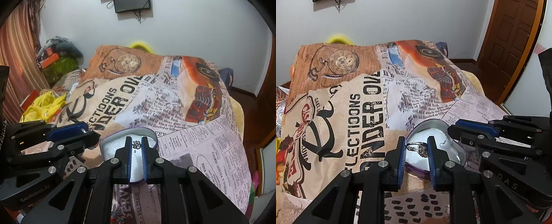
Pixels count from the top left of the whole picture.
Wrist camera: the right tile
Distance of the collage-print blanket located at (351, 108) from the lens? About 23.0 cm from the camera.
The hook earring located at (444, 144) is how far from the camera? The hook earring located at (444, 144) sits about 19.5 cm away.
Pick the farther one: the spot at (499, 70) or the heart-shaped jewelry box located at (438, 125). The spot at (499, 70), it's more distant.
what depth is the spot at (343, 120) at Approximately 20.8 cm.
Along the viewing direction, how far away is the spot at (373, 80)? 28.3 cm.
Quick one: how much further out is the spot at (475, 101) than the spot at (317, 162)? My estimate is 16.3 cm.
